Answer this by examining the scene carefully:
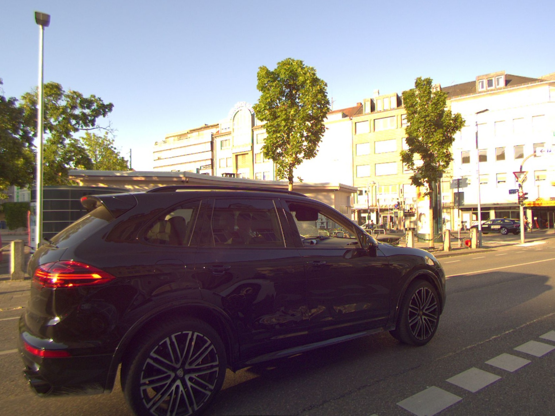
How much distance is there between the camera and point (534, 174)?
136 feet

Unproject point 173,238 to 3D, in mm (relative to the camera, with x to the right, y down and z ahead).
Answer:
(-874, 245, 2834)

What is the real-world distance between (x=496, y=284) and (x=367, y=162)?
45136 mm

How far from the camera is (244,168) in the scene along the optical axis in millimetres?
61652

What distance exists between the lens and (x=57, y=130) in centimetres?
2050

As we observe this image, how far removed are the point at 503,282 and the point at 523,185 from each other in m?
42.0

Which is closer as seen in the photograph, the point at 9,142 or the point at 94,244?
the point at 94,244

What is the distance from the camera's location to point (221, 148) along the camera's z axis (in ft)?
211

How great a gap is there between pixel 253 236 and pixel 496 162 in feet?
160

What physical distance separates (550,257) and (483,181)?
1390 inches

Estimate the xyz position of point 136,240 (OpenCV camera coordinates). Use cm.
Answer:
(-102, 22, 241)

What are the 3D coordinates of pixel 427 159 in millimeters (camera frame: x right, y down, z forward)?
(7303, -2244, 17055)

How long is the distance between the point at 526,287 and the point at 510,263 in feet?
15.3

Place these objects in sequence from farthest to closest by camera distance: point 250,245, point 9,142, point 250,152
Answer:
1. point 250,152
2. point 9,142
3. point 250,245

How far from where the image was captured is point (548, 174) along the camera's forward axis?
134 feet

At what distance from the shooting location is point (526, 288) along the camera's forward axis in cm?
709

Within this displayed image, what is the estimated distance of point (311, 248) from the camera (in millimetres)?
3261

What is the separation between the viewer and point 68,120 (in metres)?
21.4

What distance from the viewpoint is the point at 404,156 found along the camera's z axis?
18.8 meters

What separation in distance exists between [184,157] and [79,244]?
2747 inches

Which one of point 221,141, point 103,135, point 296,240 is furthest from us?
point 221,141

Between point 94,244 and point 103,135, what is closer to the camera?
point 94,244

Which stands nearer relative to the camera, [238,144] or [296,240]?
[296,240]
